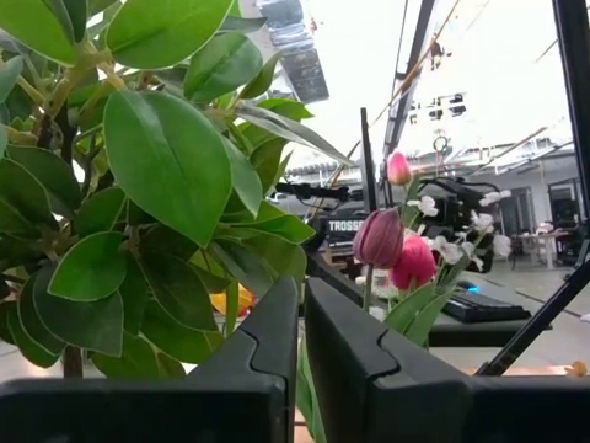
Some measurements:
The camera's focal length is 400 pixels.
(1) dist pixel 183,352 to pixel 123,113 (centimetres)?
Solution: about 7.6 centimetres
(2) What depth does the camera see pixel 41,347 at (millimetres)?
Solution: about 99 millimetres
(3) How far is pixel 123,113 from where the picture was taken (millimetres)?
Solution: about 90 millimetres
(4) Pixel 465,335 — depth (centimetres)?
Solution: about 93.2 centimetres
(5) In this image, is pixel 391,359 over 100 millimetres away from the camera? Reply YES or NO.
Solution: NO
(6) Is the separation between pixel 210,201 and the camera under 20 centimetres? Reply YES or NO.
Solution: YES
